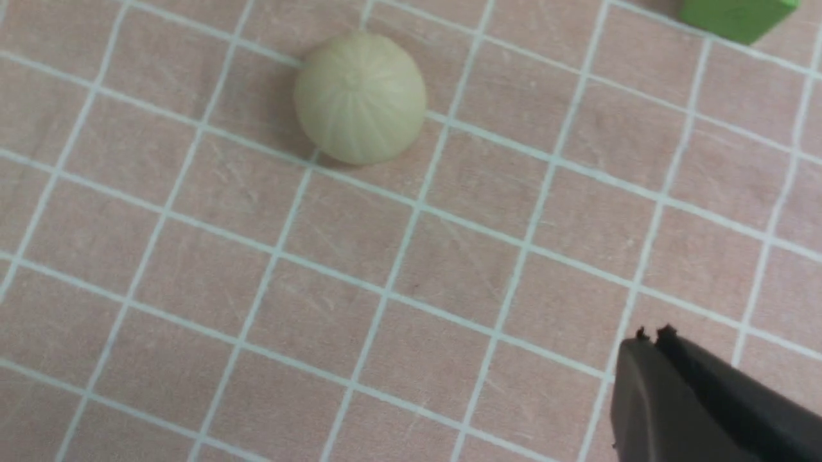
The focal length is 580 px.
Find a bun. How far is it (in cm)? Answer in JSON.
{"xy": [360, 98], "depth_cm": 21.7}
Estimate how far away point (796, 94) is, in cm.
26.3
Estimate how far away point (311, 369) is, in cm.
24.2
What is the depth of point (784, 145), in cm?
25.9
